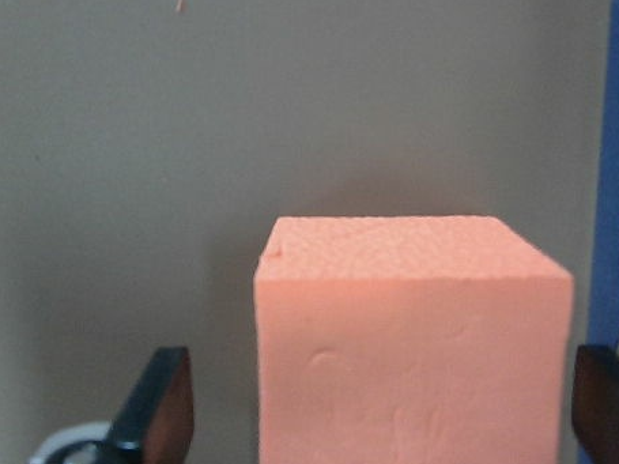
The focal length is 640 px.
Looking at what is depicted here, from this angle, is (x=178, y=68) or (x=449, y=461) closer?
(x=449, y=461)

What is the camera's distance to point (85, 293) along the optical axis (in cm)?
18.3

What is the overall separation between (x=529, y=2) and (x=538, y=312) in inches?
3.53

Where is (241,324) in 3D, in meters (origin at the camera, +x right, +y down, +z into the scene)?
(-0.019, 0.026, 0.184)

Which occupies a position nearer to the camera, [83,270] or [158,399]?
[158,399]

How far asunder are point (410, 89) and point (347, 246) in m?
0.052

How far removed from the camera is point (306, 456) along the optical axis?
0.124 meters

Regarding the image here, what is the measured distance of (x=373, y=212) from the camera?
0.176 metres

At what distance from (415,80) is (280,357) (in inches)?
3.41

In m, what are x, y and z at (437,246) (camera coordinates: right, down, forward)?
(0.029, 0.003, 0.141)

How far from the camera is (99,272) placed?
0.597 ft

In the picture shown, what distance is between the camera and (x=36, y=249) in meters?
0.181

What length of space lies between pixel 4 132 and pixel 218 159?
2.28 inches

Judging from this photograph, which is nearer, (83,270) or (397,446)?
(397,446)

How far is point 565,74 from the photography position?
16.6 cm

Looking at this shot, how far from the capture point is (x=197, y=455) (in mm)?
193

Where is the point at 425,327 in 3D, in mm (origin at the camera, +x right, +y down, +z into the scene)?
(21, 18, 118)

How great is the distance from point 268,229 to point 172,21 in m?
0.061

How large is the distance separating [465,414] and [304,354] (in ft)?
0.107

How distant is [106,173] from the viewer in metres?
0.176

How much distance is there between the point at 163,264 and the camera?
0.181 meters
